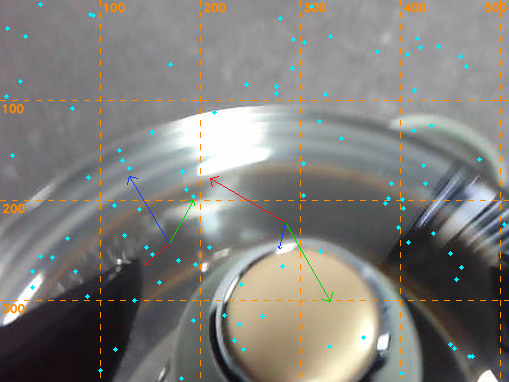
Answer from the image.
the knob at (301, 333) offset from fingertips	Left: 0.2 inches, down: 0.6 inches and back: 0.2 inches
